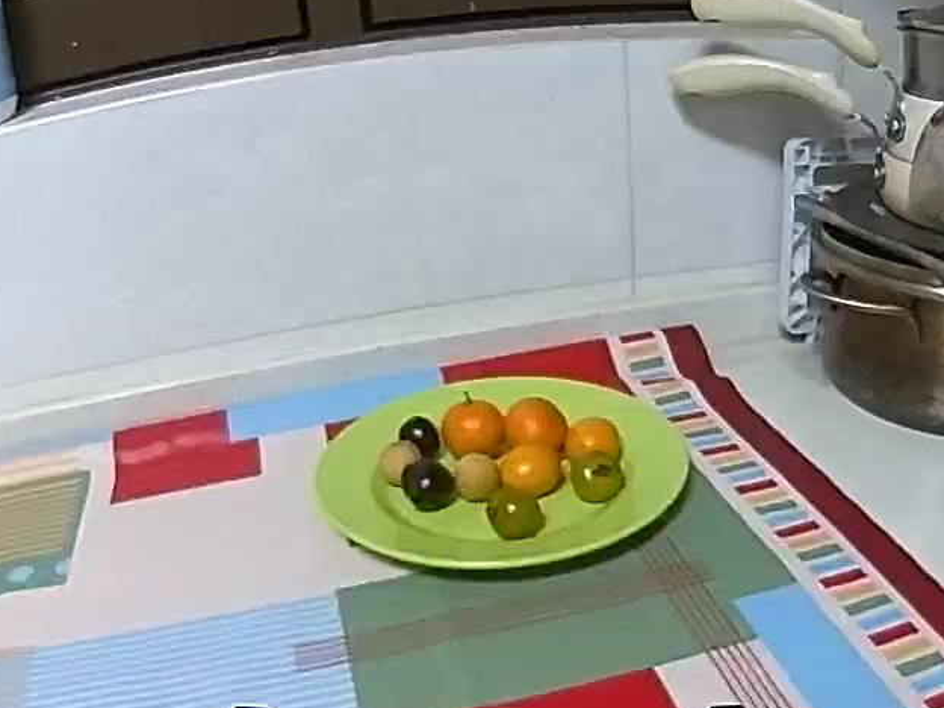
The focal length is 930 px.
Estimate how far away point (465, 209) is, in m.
0.65
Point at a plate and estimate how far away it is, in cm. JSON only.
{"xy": [634, 519], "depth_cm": 49.3}
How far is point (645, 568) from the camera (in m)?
0.48
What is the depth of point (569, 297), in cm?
69.8
